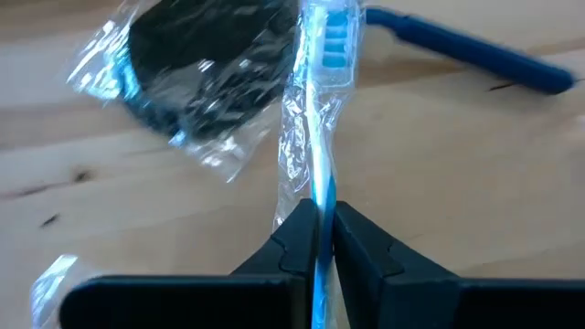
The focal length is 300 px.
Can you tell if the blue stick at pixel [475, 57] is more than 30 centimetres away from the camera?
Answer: Nope.
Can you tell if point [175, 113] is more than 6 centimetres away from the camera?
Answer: Yep.
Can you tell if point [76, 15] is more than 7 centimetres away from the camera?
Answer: Yep.
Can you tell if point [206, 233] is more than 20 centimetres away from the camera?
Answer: Nope.
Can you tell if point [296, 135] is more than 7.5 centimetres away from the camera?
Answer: Yep.
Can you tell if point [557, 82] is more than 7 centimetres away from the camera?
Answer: Yep.
